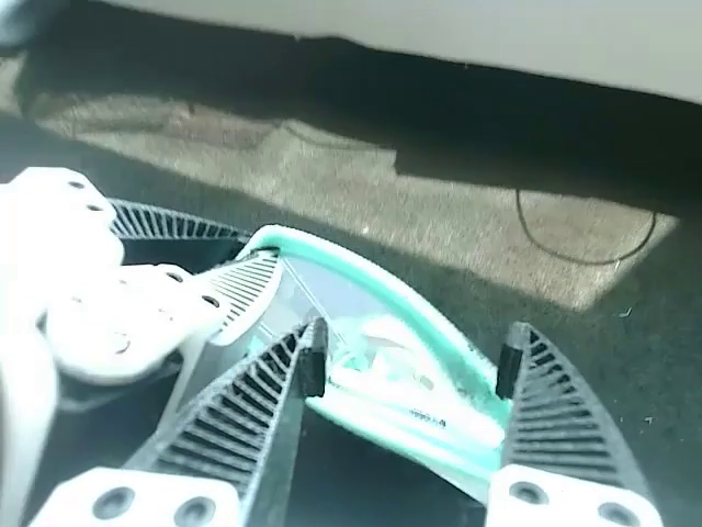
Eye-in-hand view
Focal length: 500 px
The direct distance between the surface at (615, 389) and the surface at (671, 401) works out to 33 millimetres.
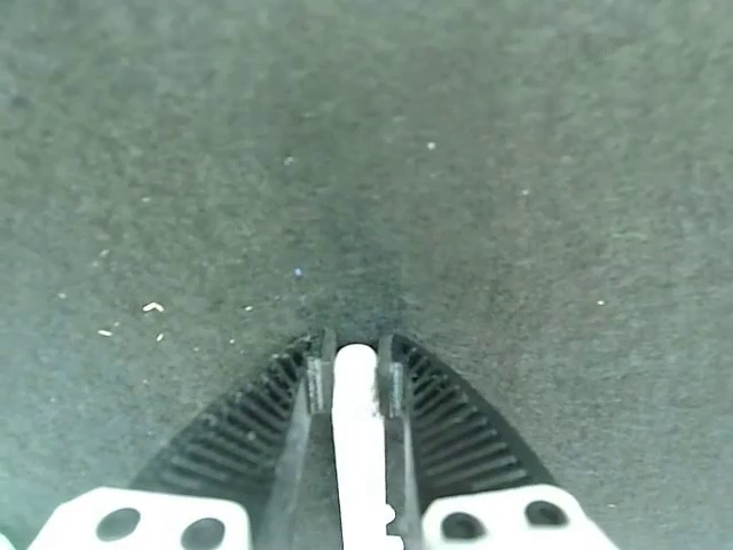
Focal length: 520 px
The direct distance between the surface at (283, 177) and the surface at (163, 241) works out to 36 millimetres.
